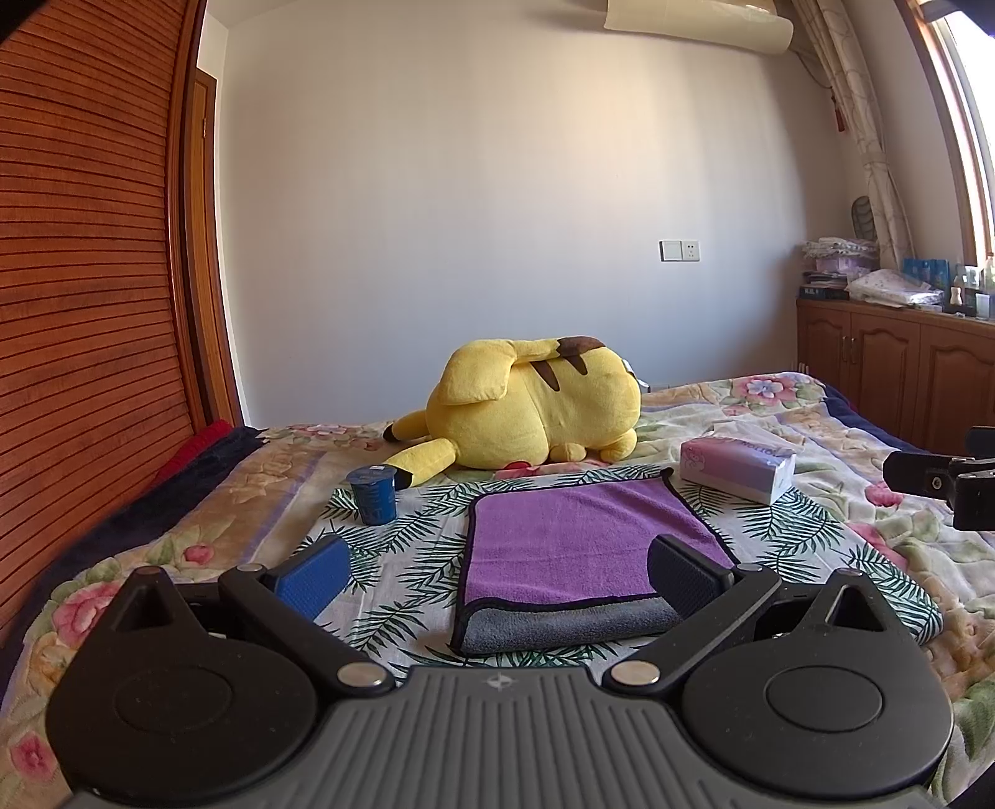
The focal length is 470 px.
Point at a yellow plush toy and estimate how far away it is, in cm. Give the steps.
Position in the image: (505, 402)
Opposite edges: (501, 340), (517, 461)
Size in pixels = √((517 − 501)² + (461 − 340)²) = 122 px
True size ≈ 20.8 cm
Depth = focal length × true size ÷ size in pixels = 470 × 20.8 ÷ 122 = 80.1 cm
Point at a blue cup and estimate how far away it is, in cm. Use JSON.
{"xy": [371, 484], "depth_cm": 56.2}
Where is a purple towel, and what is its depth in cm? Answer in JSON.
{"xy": [554, 569], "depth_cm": 45.3}
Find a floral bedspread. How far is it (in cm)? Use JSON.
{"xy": [274, 498], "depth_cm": 66.4}
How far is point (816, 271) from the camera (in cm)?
153.1
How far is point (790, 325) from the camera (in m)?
1.708
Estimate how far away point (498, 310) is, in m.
1.723
